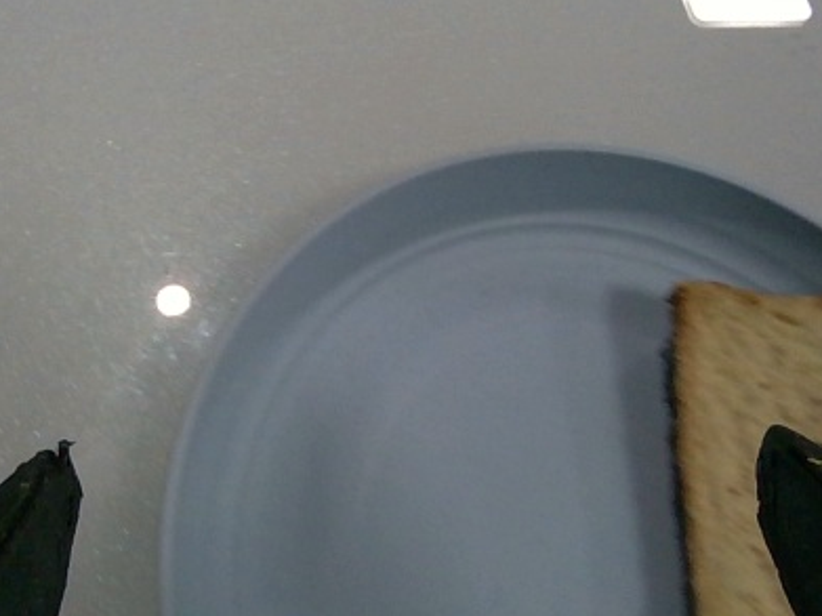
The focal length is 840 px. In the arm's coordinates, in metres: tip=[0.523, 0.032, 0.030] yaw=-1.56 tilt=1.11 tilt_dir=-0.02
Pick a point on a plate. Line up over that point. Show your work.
Plate: at (444, 459)
Going straight down, the gripper lands at: (321, 604)
Gap right in the picture ≈ 0.031 m
Gap up in the picture ≈ 0.036 m
Picture right, in the arm's axes = (cos(yaw), sin(yaw)) = (cos(-1.56), sin(-1.56)) = (0.011, -1.000)
Picture up, in the arm's axes = (-sin(yaw), cos(yaw)) = (1.000, 0.011)
Move = gap right * picture right + gap up * picture up = 0.031 * (0.011, -1.000) + 0.036 * (1.000, 0.011) = (0.036, -0.031) m
Goal = tip + move = (0.523, 0.032) + (0.036, -0.031) = (0.559, 0.001) m
Distance to move = sqrt(0.036^2 + (-0.031)^2) = 0.048 m
Lined up before the move (within 0.02 m)? 0.048 >= 0.02, so no
